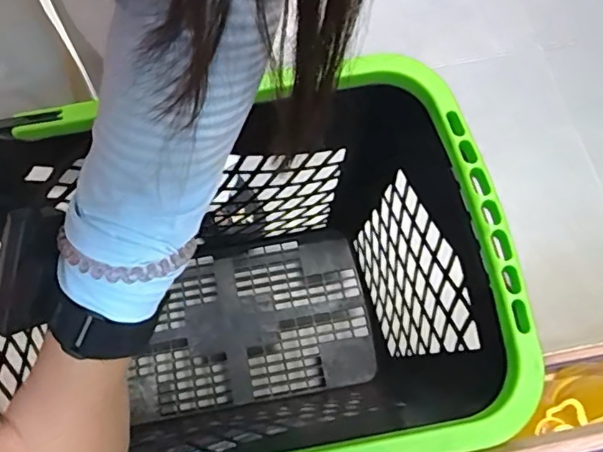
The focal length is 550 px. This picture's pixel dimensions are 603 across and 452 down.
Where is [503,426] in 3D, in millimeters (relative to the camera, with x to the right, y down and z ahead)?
(167, 166, 485)

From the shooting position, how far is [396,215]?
754mm

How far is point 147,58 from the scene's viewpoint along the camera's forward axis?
0.232 meters

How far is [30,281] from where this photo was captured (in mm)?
284

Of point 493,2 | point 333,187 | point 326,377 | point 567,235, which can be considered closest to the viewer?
point 333,187

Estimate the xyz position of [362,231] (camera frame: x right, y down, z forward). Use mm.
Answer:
(98, 7, 904)

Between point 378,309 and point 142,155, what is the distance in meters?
0.697

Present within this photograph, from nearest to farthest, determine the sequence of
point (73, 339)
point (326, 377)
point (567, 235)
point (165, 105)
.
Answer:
point (165, 105), point (73, 339), point (326, 377), point (567, 235)

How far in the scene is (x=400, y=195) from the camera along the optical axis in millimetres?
724

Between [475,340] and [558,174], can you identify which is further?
[558,174]

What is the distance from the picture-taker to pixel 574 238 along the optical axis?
1.176 m

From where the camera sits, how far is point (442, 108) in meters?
0.567

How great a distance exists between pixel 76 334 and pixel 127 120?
0.373 feet

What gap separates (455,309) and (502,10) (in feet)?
3.649

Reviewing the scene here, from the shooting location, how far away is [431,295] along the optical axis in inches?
27.00

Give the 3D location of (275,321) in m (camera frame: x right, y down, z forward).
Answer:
(-0.046, 0.160, 0.943)

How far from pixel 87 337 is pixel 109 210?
0.068 m

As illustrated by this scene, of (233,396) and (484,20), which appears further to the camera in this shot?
(484,20)

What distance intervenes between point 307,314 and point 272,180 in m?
0.294

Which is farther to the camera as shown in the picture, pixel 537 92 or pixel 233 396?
pixel 537 92

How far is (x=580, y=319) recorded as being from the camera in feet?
3.643

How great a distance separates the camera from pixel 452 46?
1578 millimetres

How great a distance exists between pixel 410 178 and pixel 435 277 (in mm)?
123
